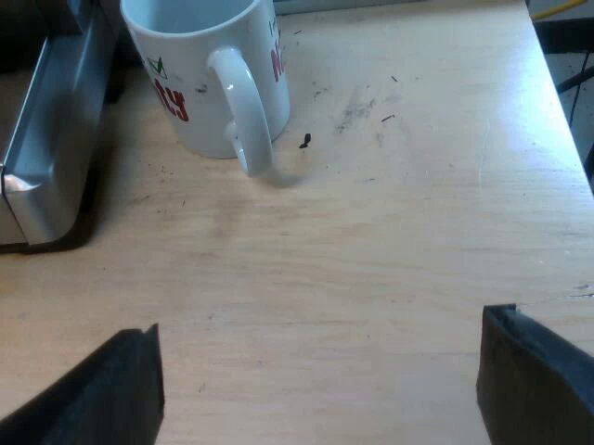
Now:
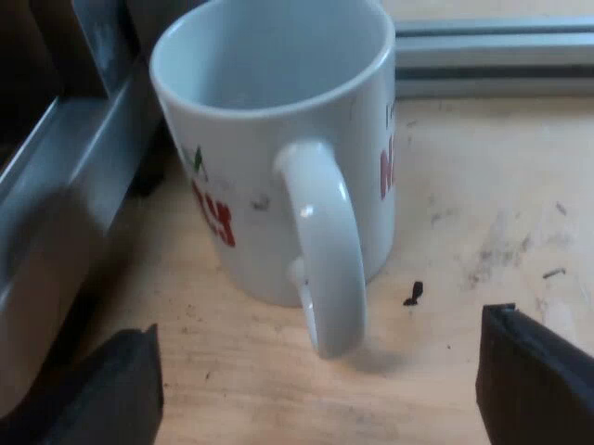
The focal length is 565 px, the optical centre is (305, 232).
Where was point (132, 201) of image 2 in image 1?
[106, 107]
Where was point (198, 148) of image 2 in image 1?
[159, 58]
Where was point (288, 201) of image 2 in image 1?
[218, 85]
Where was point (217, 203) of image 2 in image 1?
[174, 92]
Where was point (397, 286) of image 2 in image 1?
[295, 138]
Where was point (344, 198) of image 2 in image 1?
[250, 79]
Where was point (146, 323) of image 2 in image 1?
[135, 180]
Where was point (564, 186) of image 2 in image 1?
[396, 64]
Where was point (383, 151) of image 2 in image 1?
[272, 51]
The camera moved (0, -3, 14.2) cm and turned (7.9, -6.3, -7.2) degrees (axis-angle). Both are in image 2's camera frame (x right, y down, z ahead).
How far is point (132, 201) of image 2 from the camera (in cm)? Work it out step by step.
In image 1: (106, 107)
Lens distortion: small
Without the rotation = (106, 107) rotated by (-7.9, 6.3, 7.2) degrees = (188, 170)
Parallax in x = 188 - 132 = 56 px
Pixels from centre = 188 - 305 = -117 px
Depth = (focal length * move right - pixels from centre * move ahead) / parallax = (565 * 0 - (-117) * 14.2) / 56 = (0 - (-1661.4)) / 56 = 1661.4 / 56 = 29.7 cm
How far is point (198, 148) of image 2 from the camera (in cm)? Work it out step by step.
In image 1: (159, 58)
Lens distortion: small
Without the rotation = (159, 58) rotated by (-7.9, 6.3, 7.2) degrees = (244, 131)
Parallax in x = 244 - 198 = 46 px
Pixels from centre = 244 - 305 = -61 px
Depth = (focal length * move right - pixels from centre * move ahead) / parallax = (565 * 0 - (-61) * 14.2) / 46 = (0 - (-866.2)) / 46 = 866.2 / 46 = 18.8 cm
